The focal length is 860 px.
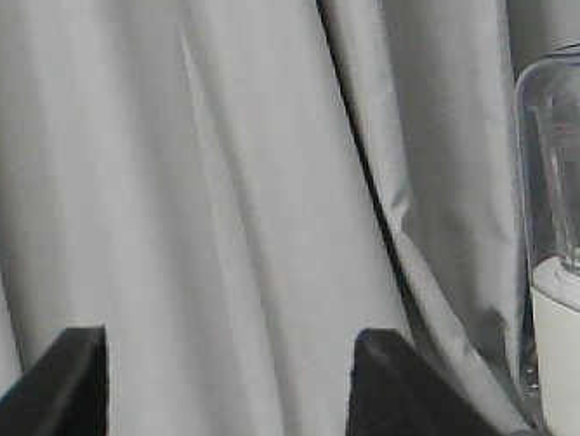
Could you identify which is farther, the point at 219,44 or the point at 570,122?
the point at 219,44

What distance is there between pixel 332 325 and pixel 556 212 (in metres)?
0.23

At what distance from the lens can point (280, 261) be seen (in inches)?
32.84

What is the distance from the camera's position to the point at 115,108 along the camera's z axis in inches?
29.76

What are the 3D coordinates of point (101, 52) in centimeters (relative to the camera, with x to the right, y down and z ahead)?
(-16.5, -14.5, 74.3)

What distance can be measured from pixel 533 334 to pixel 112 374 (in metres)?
0.41

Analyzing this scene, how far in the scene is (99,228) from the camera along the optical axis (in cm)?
79.5

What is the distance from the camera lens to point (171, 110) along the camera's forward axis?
772 mm

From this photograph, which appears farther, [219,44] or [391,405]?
[219,44]

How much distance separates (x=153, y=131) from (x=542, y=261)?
0.37m

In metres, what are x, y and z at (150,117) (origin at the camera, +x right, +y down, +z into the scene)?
(-0.126, -0.091, 0.766)

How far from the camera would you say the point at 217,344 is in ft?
2.76

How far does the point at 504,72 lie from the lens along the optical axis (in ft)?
2.62

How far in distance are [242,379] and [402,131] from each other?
11.21 inches

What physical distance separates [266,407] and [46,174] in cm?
31.0

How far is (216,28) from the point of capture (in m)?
0.77

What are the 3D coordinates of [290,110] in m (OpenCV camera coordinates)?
(0.000, -0.097, 0.776)

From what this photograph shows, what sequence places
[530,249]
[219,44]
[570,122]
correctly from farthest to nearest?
[530,249]
[219,44]
[570,122]

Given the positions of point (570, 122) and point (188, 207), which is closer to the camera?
point (570, 122)

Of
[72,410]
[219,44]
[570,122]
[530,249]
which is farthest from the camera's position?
[530,249]

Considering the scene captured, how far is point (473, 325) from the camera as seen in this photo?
892 mm

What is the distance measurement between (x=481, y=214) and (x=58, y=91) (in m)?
0.42

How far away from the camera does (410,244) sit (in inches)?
32.75
